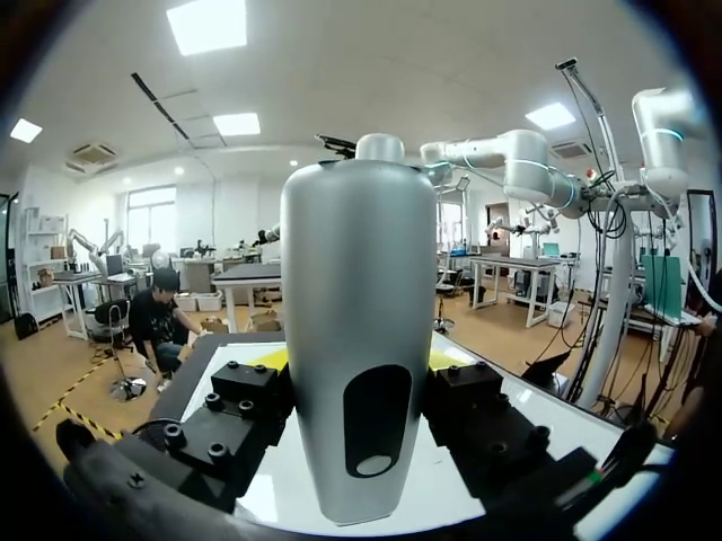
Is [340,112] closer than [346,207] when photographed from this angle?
No

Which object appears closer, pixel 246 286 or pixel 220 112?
pixel 246 286

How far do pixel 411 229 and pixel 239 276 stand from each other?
68.21 inches

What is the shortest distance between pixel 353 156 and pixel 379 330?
5.308 feet

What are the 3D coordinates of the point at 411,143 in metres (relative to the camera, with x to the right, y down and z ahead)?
(0.863, -2.010, 3.572)

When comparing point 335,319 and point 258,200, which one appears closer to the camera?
point 335,319

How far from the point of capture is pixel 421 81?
1874 millimetres

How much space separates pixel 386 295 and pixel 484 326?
2959mm

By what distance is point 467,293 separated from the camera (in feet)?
13.686

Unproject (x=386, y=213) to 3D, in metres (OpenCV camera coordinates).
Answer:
(0.008, -0.014, 0.067)

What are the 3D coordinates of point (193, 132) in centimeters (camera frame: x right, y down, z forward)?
(-232.4, -183.8, 235.2)

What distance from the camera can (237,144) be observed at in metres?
3.120

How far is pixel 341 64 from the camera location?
5.364ft

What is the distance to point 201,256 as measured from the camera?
3.671 metres

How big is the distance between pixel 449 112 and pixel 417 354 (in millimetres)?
3272

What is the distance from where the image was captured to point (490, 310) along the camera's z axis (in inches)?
121.52

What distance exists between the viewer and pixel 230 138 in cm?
283.3

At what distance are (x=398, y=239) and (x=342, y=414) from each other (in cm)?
6.2

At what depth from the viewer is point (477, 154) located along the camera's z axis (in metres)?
0.588

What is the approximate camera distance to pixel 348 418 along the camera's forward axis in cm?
7.1

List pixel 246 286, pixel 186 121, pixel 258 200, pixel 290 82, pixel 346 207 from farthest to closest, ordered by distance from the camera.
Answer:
1. pixel 258 200
2. pixel 186 121
3. pixel 290 82
4. pixel 246 286
5. pixel 346 207

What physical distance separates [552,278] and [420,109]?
274.0 centimetres

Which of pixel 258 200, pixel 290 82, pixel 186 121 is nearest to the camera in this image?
pixel 290 82
